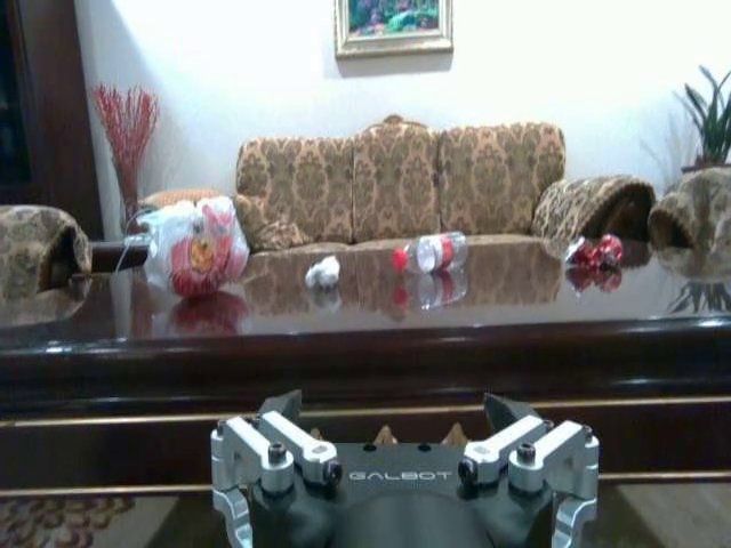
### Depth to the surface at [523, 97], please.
2.58 m

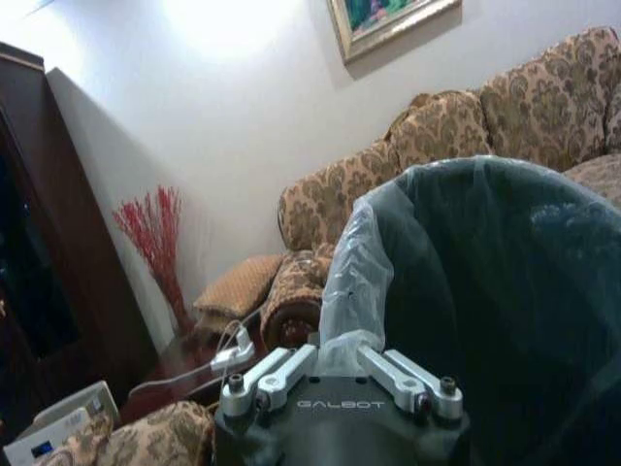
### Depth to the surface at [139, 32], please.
2.07 m

